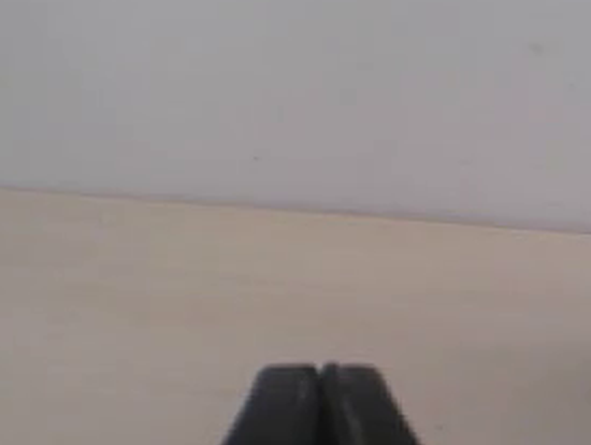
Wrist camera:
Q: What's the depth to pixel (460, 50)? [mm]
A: Around 661 millimeters.
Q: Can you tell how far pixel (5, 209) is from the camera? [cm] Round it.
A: Around 70 centimeters.
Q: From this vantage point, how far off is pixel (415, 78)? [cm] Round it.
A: Around 67 centimeters.
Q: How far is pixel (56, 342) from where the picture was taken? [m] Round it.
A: Around 0.56 meters.
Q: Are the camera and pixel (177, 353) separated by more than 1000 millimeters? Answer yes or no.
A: No.
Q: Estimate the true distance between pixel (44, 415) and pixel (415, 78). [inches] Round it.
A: Around 12 inches.
